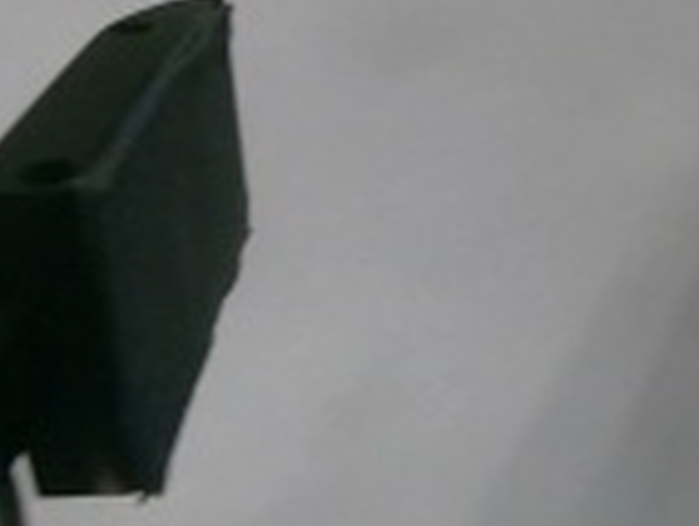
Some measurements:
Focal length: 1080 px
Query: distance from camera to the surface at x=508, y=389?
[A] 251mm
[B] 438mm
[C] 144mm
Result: [A]
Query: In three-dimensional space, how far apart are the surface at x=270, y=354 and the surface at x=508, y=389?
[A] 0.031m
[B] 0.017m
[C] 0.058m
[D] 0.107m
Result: [C]
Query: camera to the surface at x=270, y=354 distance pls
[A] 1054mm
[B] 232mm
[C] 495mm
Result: [B]
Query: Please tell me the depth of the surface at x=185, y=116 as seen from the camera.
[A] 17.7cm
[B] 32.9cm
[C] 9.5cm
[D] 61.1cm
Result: [C]
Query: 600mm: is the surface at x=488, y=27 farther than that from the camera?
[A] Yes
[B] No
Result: [B]
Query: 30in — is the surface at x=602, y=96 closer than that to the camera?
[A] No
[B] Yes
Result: [B]
